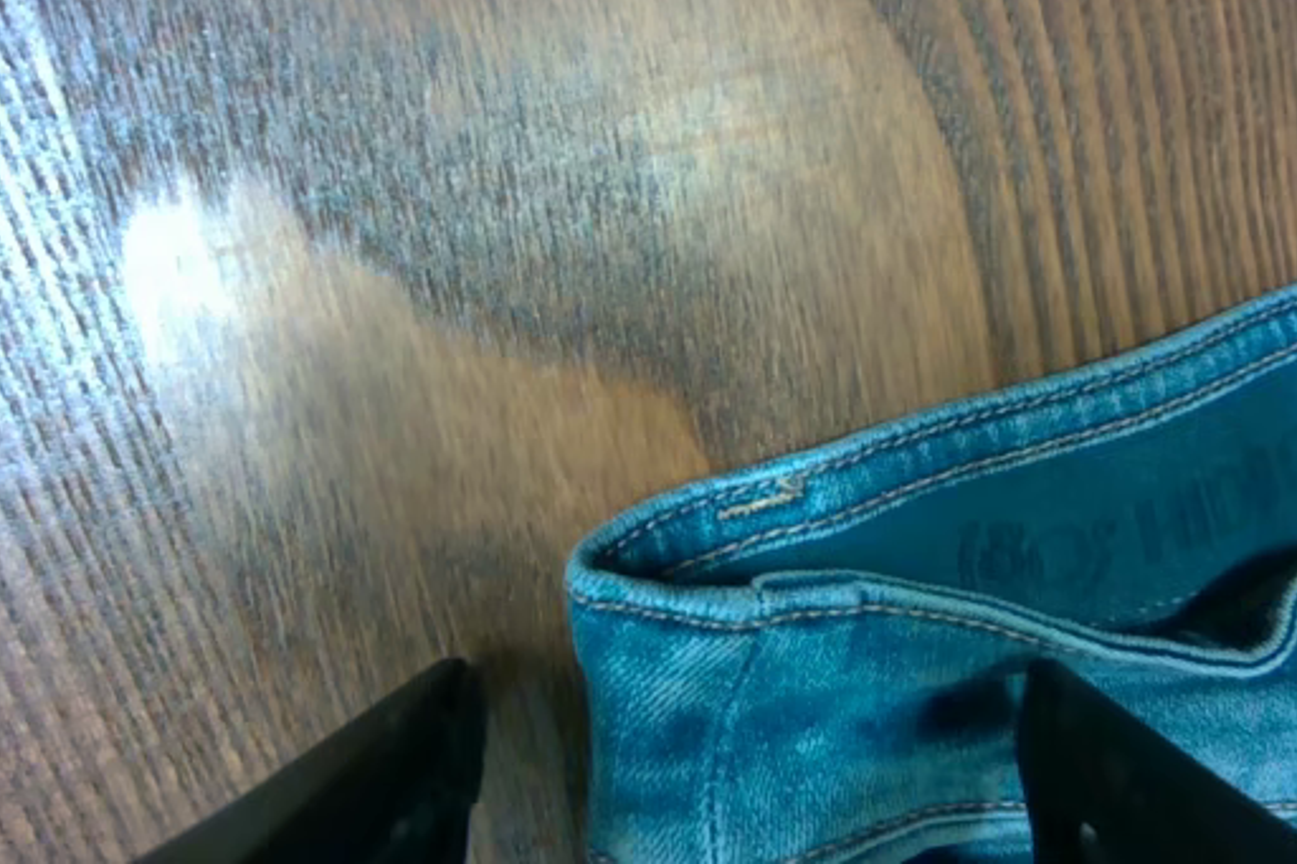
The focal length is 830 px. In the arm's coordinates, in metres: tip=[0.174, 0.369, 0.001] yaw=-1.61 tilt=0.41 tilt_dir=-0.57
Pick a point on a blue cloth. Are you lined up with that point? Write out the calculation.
Blue cloth: at (1242, 518)
Spot straight below the gripper: (748, 700)
Error right in the picture ≈ 0.078 m
Error up in the picture ≈ 0.015 m
Picture right, in the arm's axes = (cos(yaw), sin(yaw)) = (cos(-1.61), sin(-1.61)) = (-0.039, -0.999)
Picture up, in the arm's axes = (-sin(yaw), cos(yaw)) = (0.999, -0.039)
Move = error right · picture right + error up · picture up = 0.078 · (-0.039, -0.999) + 0.015 · (0.999, -0.039) = (0.012, -0.079) m
Goal = tip + move = (0.174, 0.369) + (0.012, -0.079) = (0.186, 0.290) m
Length of the move = √(0.012² + (-0.079)²) = 0.080 m
Lined up (within 0.02 m)? 0.080 ≥ 0.02, so no
